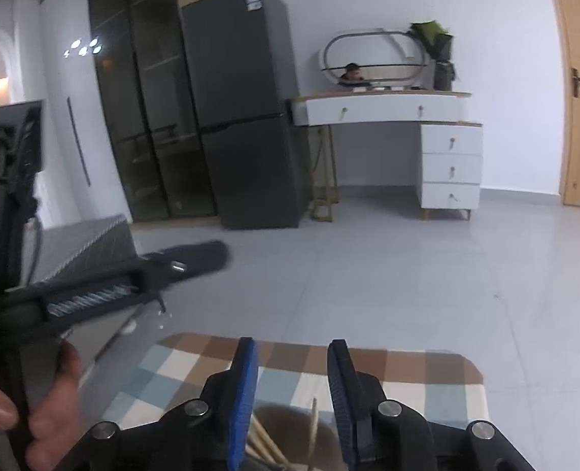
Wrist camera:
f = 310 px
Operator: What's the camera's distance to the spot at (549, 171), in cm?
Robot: ~161.4 centimeters.
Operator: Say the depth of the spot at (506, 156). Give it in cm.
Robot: ~169.1 centimeters.
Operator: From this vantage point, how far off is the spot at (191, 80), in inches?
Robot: ~59.6 inches.
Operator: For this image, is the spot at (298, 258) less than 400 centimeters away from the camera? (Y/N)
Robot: Y.
